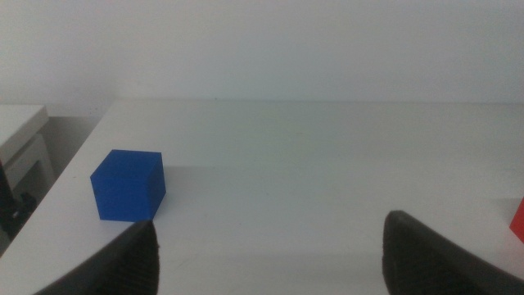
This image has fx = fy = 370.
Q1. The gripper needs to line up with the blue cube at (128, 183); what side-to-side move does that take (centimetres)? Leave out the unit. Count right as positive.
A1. -12.7

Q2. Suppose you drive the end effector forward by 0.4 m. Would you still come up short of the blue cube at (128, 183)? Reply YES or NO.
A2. NO

